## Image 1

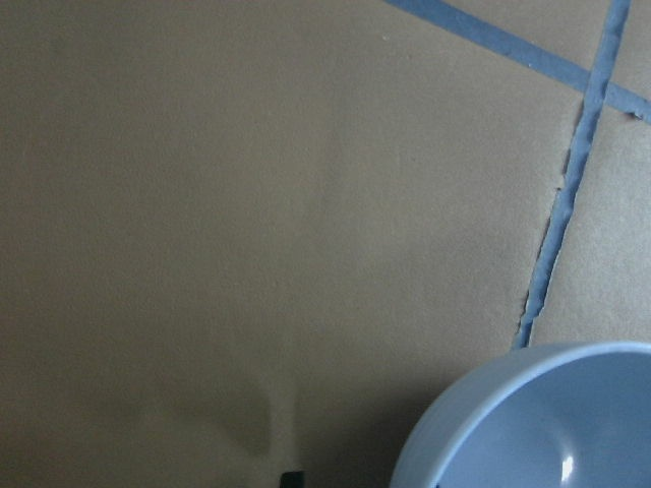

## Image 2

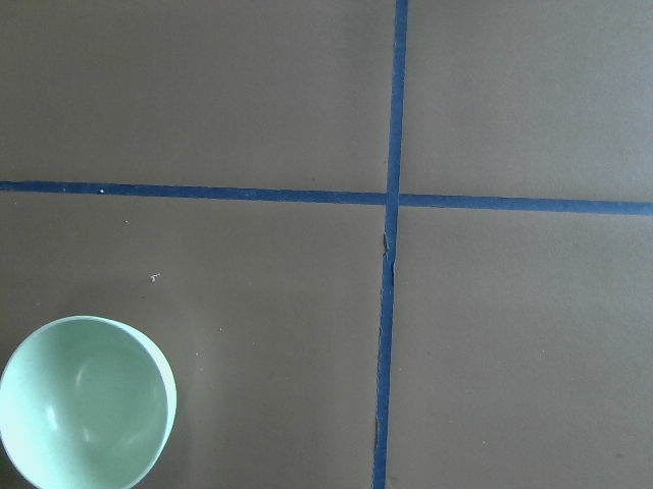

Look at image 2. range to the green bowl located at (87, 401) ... 39.6 cm
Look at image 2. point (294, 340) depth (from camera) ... 39.3 cm
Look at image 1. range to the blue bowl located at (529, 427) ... 19.7 cm
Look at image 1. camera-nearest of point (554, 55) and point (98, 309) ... point (98, 309)
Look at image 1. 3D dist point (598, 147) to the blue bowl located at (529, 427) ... 12.6 cm
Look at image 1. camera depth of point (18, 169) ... 16.0 cm
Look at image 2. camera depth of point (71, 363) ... 39.0 cm
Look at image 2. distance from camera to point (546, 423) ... 37.3 cm
